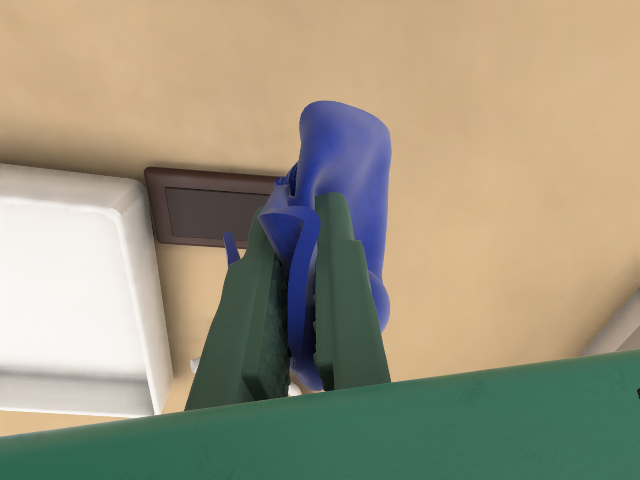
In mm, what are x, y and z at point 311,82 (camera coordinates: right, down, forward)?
(-7, -130, 293)

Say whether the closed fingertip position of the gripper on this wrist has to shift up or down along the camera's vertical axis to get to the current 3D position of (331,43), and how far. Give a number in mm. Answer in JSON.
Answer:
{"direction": "up", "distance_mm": 138}

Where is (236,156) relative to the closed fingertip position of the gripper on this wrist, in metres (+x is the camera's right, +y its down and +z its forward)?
(-0.071, -0.062, 0.182)

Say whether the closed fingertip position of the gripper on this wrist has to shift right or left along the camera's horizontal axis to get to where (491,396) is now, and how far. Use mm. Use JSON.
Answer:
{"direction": "right", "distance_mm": 26}

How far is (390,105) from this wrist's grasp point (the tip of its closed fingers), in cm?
19.9

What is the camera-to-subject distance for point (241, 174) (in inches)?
12.99

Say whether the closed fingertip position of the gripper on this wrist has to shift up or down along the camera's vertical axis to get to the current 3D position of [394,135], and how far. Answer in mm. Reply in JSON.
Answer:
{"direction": "up", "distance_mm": 79}

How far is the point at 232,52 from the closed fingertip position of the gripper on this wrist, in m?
0.199

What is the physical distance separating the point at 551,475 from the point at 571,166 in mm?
386

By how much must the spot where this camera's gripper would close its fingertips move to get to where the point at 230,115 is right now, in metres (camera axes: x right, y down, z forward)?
(-0.072, -0.092, 0.161)

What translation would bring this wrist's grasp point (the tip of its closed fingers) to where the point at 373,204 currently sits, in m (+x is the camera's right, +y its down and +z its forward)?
(0.030, -0.001, 0.016)

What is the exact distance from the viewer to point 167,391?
48.1 centimetres

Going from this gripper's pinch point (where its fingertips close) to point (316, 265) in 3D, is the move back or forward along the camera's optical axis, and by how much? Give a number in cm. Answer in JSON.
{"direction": "back", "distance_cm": 5.3}

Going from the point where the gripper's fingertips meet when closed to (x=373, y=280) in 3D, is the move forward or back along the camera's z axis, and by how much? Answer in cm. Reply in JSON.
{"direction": "back", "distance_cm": 2.3}

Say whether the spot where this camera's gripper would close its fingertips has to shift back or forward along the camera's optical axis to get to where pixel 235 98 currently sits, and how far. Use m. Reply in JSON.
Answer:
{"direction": "forward", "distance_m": 0.154}

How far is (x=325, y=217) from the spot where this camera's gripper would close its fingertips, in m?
0.037

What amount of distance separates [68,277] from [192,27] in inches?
11.82

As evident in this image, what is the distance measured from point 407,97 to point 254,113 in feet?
0.431

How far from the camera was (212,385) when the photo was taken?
67mm

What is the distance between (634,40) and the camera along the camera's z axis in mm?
280
